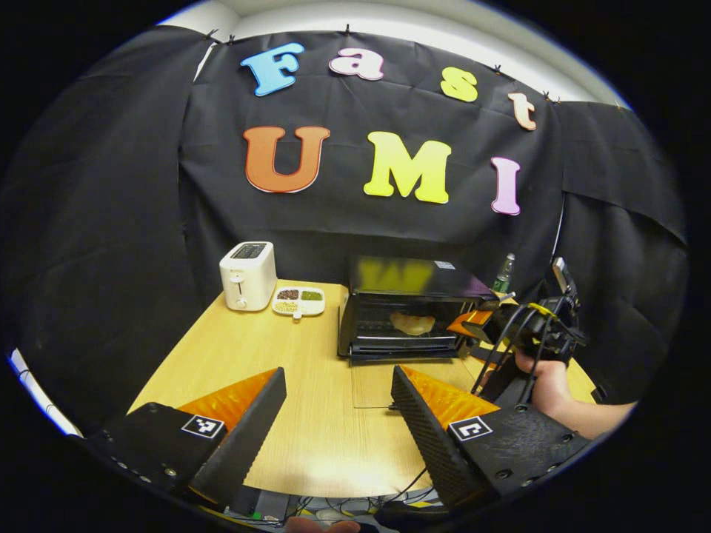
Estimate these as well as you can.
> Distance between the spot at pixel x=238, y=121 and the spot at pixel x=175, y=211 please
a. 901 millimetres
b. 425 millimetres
b.
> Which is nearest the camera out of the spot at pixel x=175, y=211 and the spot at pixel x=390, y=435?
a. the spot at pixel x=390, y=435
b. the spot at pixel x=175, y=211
a.
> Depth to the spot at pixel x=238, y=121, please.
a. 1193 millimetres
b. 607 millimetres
b.
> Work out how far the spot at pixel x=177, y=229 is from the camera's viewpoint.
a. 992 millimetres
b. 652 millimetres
b.
